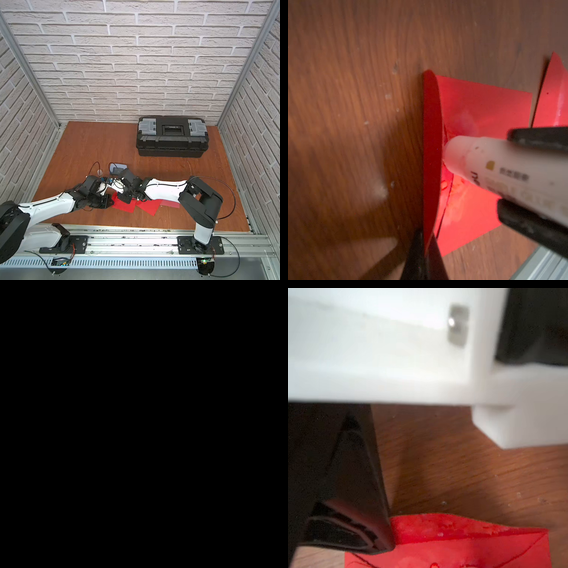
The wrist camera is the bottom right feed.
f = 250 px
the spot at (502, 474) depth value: 0.134 m
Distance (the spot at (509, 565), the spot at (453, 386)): 0.112 m
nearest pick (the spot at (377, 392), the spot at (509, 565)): The spot at (377, 392)
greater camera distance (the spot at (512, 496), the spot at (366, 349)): The spot at (512, 496)
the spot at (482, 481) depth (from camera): 0.134 m
